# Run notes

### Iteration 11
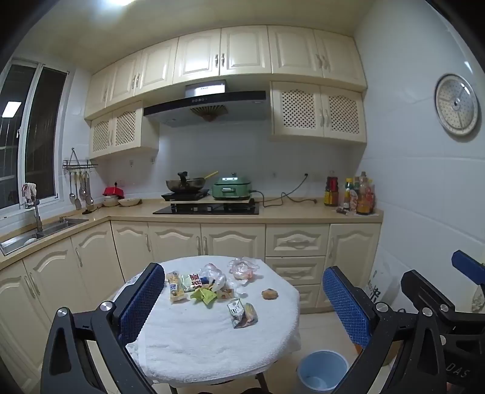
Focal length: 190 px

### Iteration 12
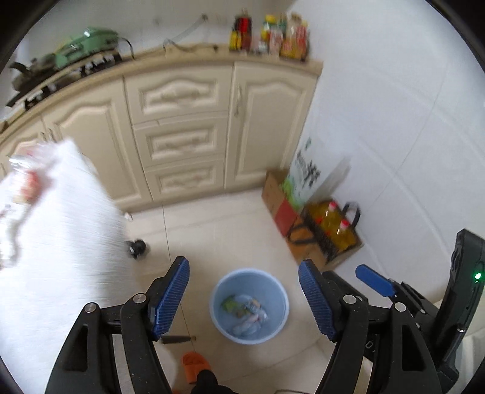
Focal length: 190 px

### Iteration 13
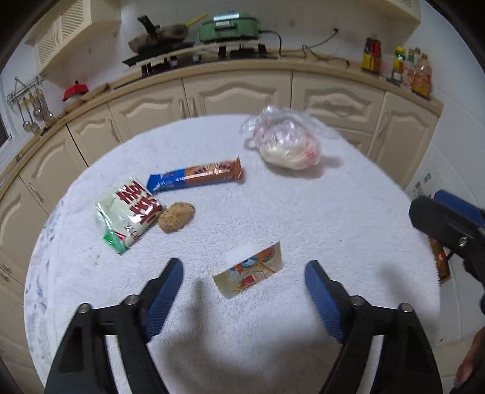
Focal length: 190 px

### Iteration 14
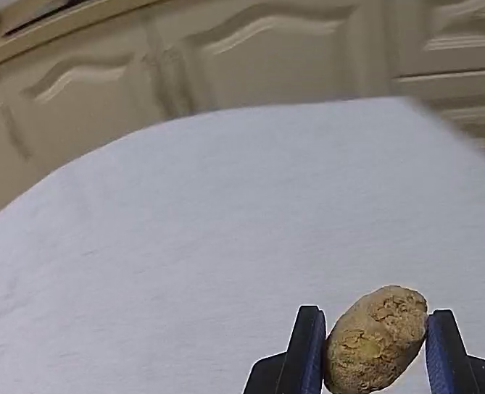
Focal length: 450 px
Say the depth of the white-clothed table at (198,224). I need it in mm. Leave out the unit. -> 300
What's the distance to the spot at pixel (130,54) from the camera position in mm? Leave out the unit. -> 818
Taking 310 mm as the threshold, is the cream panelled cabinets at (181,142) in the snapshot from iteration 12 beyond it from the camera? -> Yes.
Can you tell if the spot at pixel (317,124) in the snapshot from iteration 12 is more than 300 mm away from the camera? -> Yes.
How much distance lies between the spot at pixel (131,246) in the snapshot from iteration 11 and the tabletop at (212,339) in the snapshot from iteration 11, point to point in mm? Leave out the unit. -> 1199
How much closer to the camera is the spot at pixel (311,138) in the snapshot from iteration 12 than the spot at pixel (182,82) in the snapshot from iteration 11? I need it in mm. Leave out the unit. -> 359
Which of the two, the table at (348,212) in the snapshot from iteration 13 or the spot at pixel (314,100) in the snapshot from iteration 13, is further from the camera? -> spot at pixel (314,100) in the snapshot from iteration 13
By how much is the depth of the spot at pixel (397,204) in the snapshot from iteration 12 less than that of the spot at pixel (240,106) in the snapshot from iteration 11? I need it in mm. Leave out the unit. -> 670
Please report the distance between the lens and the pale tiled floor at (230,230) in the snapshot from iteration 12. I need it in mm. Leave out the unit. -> 983
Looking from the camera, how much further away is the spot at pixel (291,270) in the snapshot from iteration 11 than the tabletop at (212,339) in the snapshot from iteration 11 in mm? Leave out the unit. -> 819
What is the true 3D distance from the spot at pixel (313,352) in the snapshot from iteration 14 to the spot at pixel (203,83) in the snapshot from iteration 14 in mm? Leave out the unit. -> 776
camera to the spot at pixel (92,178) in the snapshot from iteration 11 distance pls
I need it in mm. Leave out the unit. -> 1480
